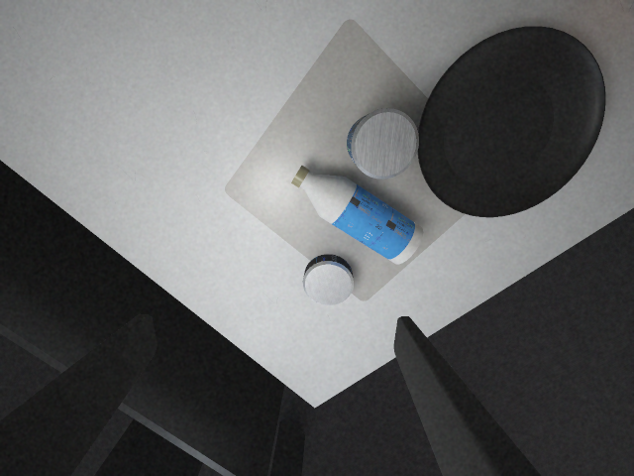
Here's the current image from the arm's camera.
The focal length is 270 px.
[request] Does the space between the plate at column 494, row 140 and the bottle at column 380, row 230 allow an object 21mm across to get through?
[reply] yes
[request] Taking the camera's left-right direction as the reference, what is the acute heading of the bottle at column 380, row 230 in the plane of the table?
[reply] 32 degrees
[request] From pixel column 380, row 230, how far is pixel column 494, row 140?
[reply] 209mm
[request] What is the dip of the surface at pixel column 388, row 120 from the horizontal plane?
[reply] 0 degrees
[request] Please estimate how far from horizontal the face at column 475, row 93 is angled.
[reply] 0 degrees
